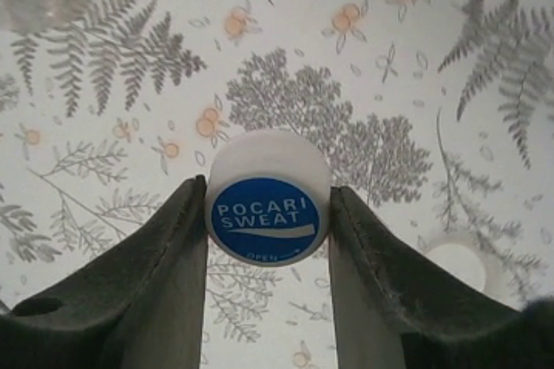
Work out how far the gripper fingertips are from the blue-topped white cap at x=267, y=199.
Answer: 15 millimetres from the fingertips.
